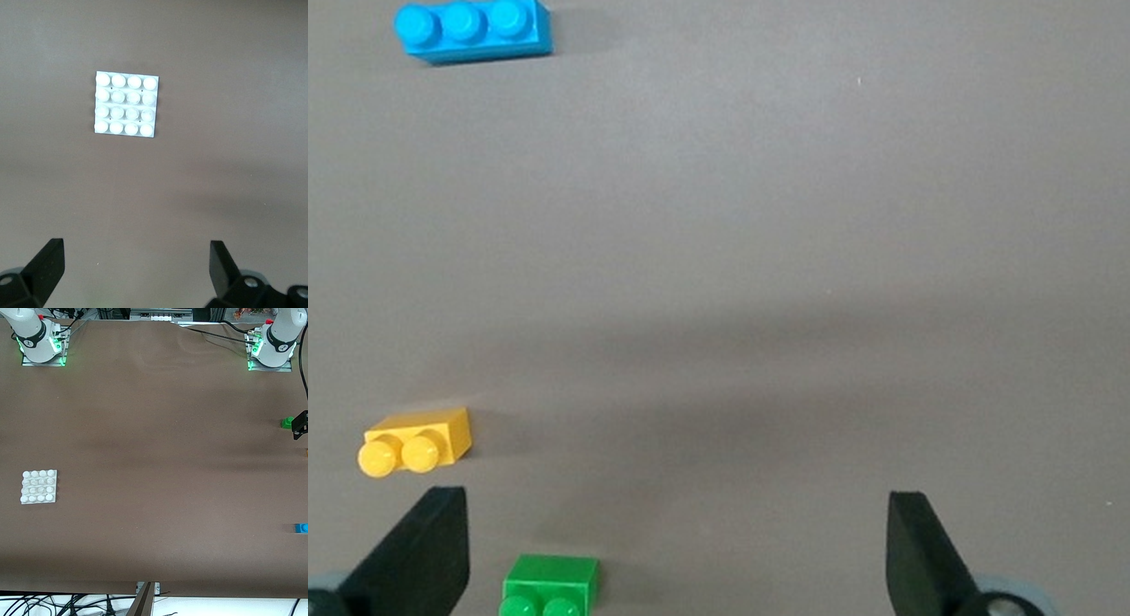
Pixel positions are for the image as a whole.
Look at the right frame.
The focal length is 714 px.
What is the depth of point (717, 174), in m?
0.533
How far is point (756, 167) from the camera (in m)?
0.532
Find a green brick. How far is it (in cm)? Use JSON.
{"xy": [551, 592], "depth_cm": 51.7}
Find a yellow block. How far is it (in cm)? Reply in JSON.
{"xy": [417, 444], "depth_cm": 49.7}
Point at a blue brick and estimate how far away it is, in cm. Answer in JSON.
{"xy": [472, 30], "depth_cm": 47.5}
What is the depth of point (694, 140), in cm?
53.1
